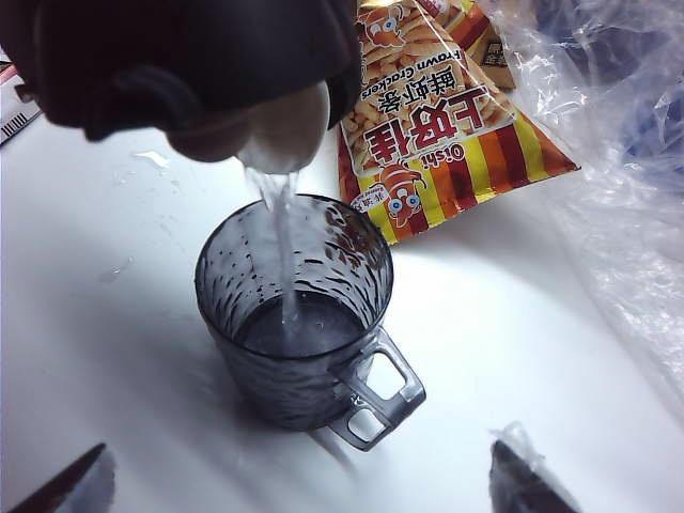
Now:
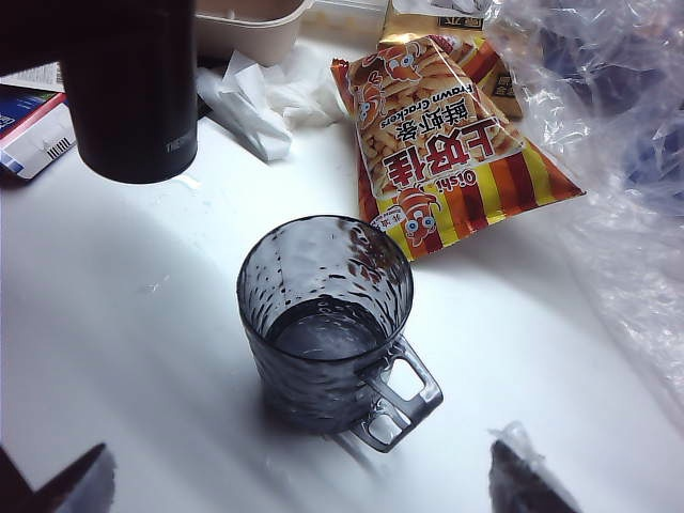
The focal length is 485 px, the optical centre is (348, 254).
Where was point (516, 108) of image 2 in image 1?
[508, 78]
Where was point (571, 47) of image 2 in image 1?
[566, 7]
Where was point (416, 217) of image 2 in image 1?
[400, 196]
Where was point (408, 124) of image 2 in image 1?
[391, 94]
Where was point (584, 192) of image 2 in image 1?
[578, 167]
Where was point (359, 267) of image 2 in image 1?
[336, 251]
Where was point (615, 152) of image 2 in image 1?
[612, 123]
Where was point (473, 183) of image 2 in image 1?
[461, 158]
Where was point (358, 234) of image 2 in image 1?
[333, 215]
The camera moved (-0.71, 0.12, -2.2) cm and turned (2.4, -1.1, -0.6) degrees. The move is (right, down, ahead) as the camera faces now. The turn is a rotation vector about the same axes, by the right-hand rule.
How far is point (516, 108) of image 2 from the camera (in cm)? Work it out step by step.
In image 1: (508, 78)
Lens distortion: small
Without the rotation = (508, 78) rotated by (-2.4, 1.1, 0.6) degrees = (518, 101)
Parallax in y = 101 − 108 = -7 px, too small to triangulate
Depth by eye ≈ 42.0 cm
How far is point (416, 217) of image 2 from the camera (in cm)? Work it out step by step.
In image 1: (400, 196)
Lens distortion: small
Without the rotation = (400, 196) rotated by (-2.4, 1.1, 0.6) degrees = (410, 217)
Parallax in x = 410 − 416 = -6 px, too small to triangulate
Depth by eye ≈ 32.3 cm
